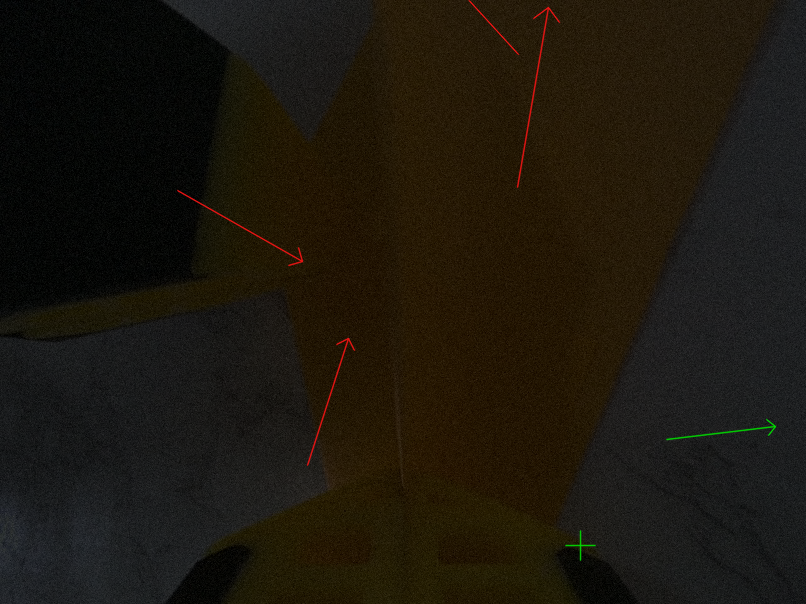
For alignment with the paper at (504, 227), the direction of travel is right.
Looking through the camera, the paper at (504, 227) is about 106 mm away.
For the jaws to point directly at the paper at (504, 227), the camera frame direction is up.
